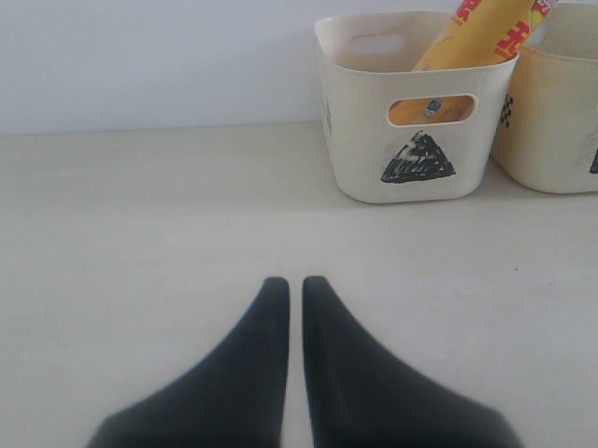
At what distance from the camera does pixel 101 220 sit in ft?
1.577

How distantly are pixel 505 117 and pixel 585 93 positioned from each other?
3.55 inches

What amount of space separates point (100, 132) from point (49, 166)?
106 mm

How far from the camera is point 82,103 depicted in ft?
2.143

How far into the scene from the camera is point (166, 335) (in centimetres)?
34.5

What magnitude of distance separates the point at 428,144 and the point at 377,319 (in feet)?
0.583

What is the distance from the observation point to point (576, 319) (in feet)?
1.110

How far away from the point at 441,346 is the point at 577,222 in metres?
0.214

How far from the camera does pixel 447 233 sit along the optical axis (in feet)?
1.419

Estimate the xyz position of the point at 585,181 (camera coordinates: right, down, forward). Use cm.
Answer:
(28.8, -2.2, 46.4)

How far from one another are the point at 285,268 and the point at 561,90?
0.966ft

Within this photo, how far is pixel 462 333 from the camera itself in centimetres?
33.2

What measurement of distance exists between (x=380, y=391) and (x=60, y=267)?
425 millimetres

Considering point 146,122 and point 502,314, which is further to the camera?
point 146,122

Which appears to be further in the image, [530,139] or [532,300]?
[530,139]

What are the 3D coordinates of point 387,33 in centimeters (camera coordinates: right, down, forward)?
(11.7, -22.2, 60.3)

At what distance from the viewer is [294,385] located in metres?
0.102

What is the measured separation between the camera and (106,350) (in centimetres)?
33.7

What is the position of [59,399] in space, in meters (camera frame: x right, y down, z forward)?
(-0.155, 0.129, 0.304)

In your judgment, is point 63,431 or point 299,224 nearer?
point 63,431

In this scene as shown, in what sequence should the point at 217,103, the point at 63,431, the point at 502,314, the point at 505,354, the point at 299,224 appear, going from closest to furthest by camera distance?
the point at 63,431, the point at 505,354, the point at 502,314, the point at 299,224, the point at 217,103

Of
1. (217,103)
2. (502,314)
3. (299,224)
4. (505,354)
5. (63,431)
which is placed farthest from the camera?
(217,103)

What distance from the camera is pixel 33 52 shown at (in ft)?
2.004
